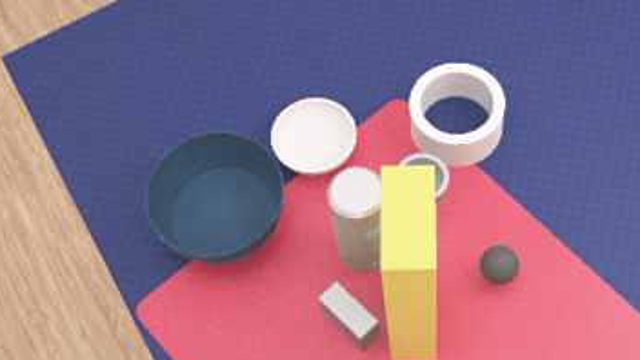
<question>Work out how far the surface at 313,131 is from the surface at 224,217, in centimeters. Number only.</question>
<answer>14</answer>
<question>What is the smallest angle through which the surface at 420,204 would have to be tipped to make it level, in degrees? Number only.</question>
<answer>0</answer>
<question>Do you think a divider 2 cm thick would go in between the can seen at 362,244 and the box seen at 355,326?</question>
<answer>yes</answer>
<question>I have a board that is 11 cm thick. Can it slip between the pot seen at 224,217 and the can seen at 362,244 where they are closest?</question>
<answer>no</answer>
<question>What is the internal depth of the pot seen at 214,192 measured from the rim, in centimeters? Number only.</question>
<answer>5</answer>
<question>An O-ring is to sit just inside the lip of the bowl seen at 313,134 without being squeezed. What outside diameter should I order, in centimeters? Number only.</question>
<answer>8</answer>
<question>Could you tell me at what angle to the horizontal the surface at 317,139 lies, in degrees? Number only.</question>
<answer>0</answer>
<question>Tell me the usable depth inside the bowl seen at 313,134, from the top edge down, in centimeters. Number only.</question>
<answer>2</answer>
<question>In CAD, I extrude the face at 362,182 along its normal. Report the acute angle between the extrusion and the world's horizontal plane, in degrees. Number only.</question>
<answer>89</answer>
